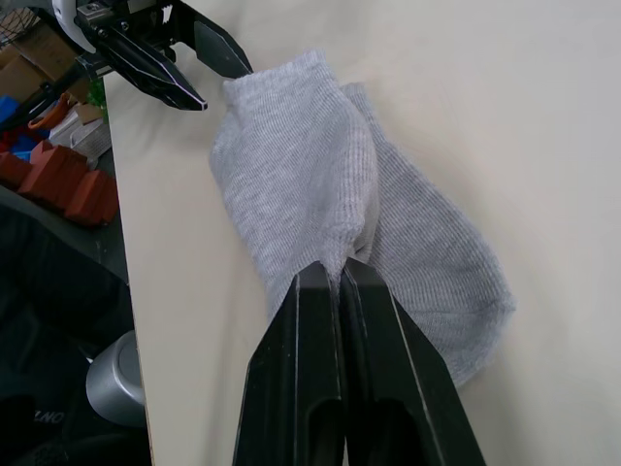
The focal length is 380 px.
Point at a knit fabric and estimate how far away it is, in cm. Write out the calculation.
Position in the image: (313, 180)
Edge pixels: (267, 294), (420, 173)
Apparent span = √((420 - 267)² + (294 - 173)²) = 195 px
Actual span ≈ 7.2 cm
Distance from the camera = focal length · actual span / apparent span = 380 · 7.2 / 195 = 14.0 cm
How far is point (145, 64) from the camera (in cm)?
19.9
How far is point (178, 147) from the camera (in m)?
0.266
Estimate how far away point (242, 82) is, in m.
0.191
